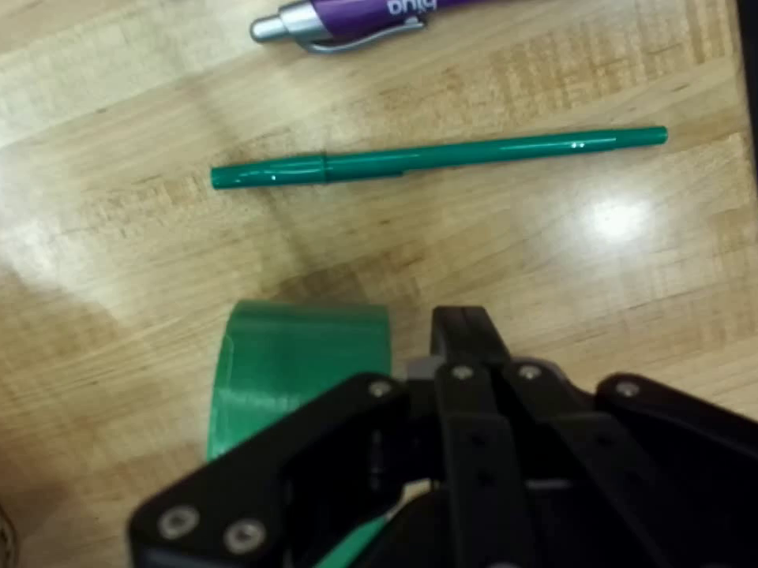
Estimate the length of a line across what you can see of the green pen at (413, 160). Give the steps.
Actual span: about 15.6 cm
Edge pixels: (210, 178), (667, 138)
Apparent span = sqrt((667 - 210)^2 + (178 - 138)^2) = 459 px
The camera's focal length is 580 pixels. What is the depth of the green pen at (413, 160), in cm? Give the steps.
Distance = focal length * actual span / apparent span = 580 * 15.6 / 459 = 19.7 cm
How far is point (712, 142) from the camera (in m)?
0.20
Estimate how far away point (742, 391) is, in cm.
23.6
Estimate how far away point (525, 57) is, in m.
0.19
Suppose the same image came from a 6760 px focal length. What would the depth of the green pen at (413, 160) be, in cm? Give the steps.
Distance = focal length * actual span / apparent span = 6760 * 15.6 / 459 = 229.8 cm
